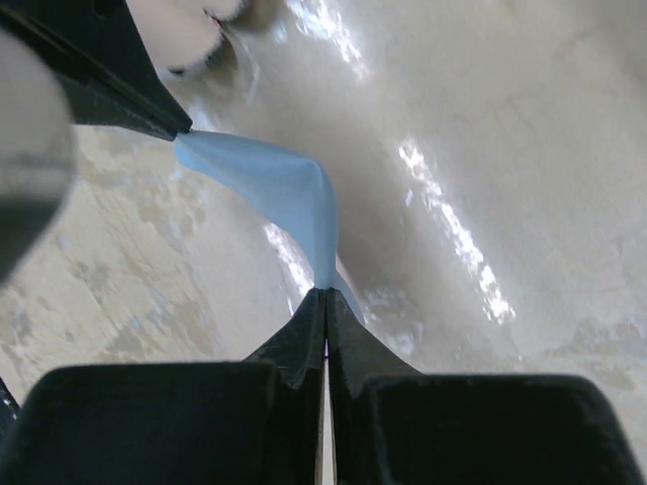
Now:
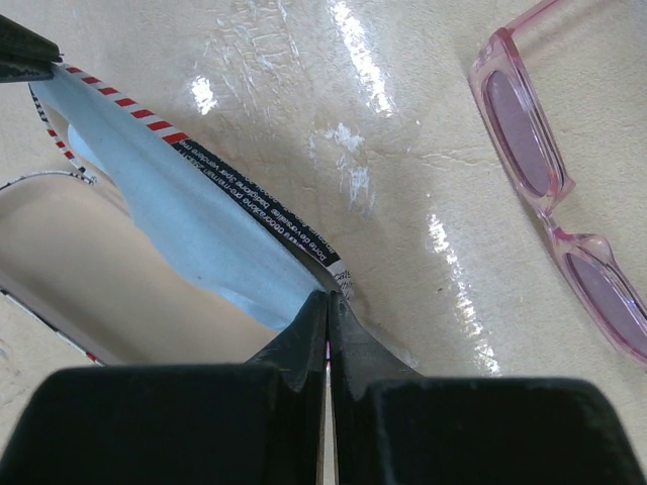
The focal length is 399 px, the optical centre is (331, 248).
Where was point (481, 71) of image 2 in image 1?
out of view
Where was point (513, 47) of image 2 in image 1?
out of view
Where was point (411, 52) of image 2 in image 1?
out of view
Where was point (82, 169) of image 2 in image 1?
out of view
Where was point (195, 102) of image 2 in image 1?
out of view
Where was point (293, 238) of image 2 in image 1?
out of view
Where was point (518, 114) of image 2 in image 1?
out of view
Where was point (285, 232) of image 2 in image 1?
out of view
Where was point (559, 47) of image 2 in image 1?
out of view
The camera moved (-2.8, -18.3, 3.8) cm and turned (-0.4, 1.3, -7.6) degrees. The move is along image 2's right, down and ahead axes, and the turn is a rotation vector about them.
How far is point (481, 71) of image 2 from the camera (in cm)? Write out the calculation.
Same point in image 1: out of view, so can't triangulate
Depth by eye: about 15.3 cm
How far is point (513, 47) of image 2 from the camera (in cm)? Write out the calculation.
Same point in image 1: out of view, so can't triangulate
Depth by eye: about 12.8 cm
